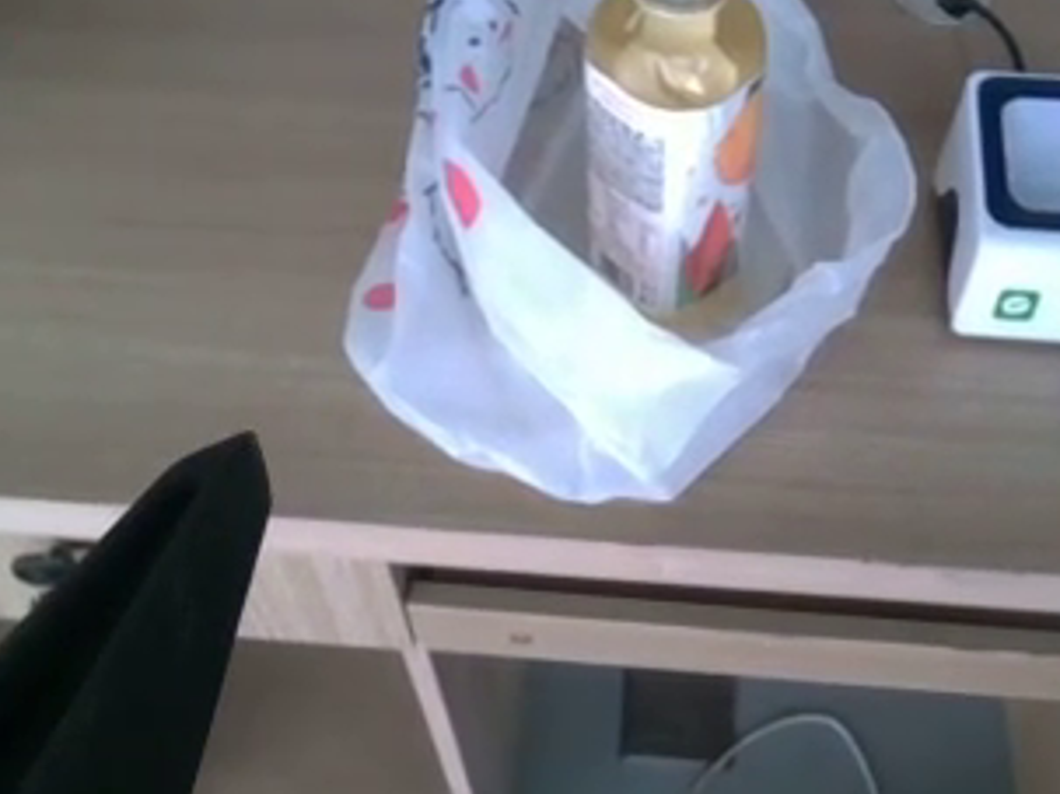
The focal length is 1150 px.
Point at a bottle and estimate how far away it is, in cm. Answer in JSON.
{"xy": [676, 33], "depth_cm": 41.1}
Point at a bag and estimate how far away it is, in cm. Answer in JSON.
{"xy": [505, 351], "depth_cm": 46.4}
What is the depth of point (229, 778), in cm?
101.9
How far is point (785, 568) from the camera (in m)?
0.46
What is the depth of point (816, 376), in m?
0.51
